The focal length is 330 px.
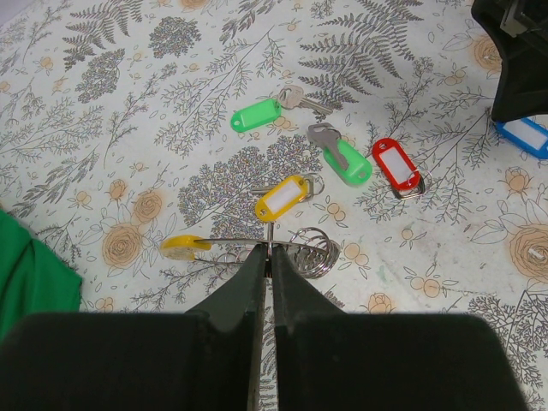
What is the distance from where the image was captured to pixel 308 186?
0.899 feet

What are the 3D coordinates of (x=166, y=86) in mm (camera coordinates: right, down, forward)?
(-111, -125, 337)

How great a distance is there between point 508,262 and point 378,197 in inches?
3.90

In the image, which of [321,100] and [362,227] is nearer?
[362,227]

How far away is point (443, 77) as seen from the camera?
281mm

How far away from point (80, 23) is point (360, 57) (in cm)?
33.5

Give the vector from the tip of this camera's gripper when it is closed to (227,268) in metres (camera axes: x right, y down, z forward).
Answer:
(-0.035, 0.028, 0.117)

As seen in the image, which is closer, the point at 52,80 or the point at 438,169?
the point at 438,169

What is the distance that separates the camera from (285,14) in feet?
1.101

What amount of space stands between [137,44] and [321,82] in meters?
0.214

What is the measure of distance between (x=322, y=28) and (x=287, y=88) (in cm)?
7.5

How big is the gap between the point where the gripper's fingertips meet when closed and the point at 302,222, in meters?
0.120

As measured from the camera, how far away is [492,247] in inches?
9.19

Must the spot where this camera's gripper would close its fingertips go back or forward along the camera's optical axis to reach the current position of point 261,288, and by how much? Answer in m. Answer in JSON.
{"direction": "back", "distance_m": 0.051}

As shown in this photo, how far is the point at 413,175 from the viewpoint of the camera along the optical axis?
0.255 metres

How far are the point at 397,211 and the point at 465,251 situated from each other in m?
0.054

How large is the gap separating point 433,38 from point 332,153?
0.478ft

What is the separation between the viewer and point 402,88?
0.936ft

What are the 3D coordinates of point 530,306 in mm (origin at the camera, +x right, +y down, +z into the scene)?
(169, 64, 218)

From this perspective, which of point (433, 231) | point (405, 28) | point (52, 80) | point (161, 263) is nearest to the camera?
point (433, 231)

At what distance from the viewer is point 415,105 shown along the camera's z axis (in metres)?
0.278

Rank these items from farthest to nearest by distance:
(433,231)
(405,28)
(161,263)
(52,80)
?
(52,80) > (405,28) > (161,263) > (433,231)

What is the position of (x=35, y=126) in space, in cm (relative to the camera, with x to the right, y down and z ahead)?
(-26.0, -9.0, 35.6)

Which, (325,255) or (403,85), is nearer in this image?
(325,255)

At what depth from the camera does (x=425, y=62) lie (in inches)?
11.36

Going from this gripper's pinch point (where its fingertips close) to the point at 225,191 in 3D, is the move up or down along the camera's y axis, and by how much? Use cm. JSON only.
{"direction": "up", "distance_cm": 3.5}

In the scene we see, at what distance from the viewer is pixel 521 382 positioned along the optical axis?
20.7cm
